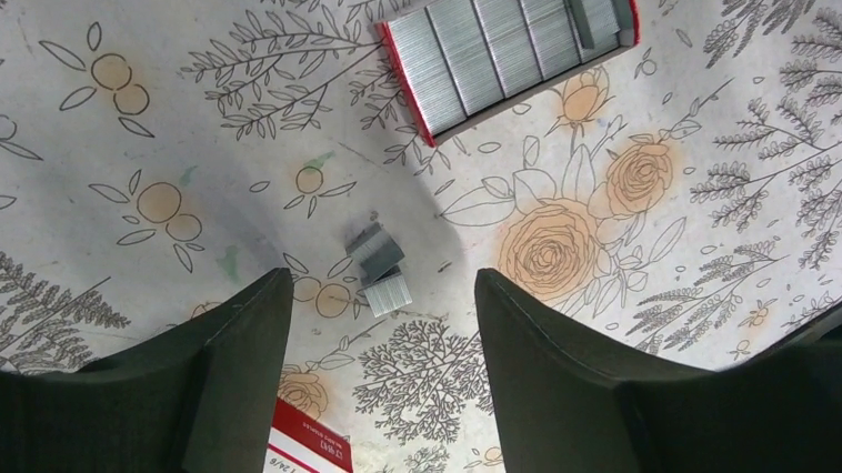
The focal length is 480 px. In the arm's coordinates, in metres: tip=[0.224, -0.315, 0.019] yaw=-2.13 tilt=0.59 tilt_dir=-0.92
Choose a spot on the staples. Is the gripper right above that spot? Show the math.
Staples: pixel (379, 269)
Going straight down, the gripper lands at: (383, 265)
Gap right in the image ≈ -0.001 m
Gap up in the image ≈ -0.002 m
Image right, in the arm's axes = (cos(yaw), sin(yaw)) = (cos(-2.13), sin(-2.13)) = (-0.531, -0.848)
Image up, in the arm's axes = (-sin(yaw), cos(yaw)) = (0.848, -0.531)
Move = gap right · image right + gap up · image up = -0.001 · (-0.531, -0.848) + (-0.002) · (0.848, -0.531) = (-0.001, 0.002) m
Goal = tip + move = (0.224, -0.315) + (-0.001, 0.002) = (0.223, -0.313) m
Length of the move = √((-0.001)² + 0.002²) = 0.002 m
Lined up (within 0.02 m)? 0.002 < 0.02, so yes
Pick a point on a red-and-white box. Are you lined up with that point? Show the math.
Red-and-white box: pixel (309, 453)
Going straight down, the gripper lands at: (383, 265)
Gap right in the image ≈ -0.027 m
Gap up in the image ≈ -0.062 m
Image right, in the arm's axes = (cos(yaw), sin(yaw)) = (cos(-2.13), sin(-2.13)) = (-0.531, -0.848)
Image up, in the arm's axes = (-sin(yaw), cos(yaw)) = (0.848, -0.531)
Move = gap right · image right + gap up · image up = -0.027 · (-0.531, -0.848) + (-0.062) · (0.848, -0.531) = (-0.038, 0.056) m
Goal = tip + move = (0.224, -0.315) + (-0.038, 0.056) = (0.186, -0.259) m
Length of the move = √((-0.038)² + 0.056²) = 0.068 m
Lined up (within 0.02 m)? 0.068 ≥ 0.02, so no
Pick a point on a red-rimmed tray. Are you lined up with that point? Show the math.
Red-rimmed tray: pixel (509, 34)
Going straight down, the gripper lands at: (383, 265)
Gap right in the image ≈ 0.036 m
Gap up in the image ≈ 0.070 m
Image right, in the arm's axes = (cos(yaw), sin(yaw)) = (cos(-2.13), sin(-2.13)) = (-0.531, -0.848)
Image up, in the arm's axes = (-sin(yaw), cos(yaw)) = (0.848, -0.531)
Move = gap right · image right + gap up · image up = 0.036 · (-0.531, -0.848) + 0.070 · (0.848, -0.531) = (0.040, -0.068) m
Goal = tip + move = (0.224, -0.315) + (0.040, -0.068) = (0.264, -0.383) m
Length of the move = √(0.040² + (-0.068)²) = 0.079 m
Lined up (within 0.02 m)? 0.079 ≥ 0.02, so no
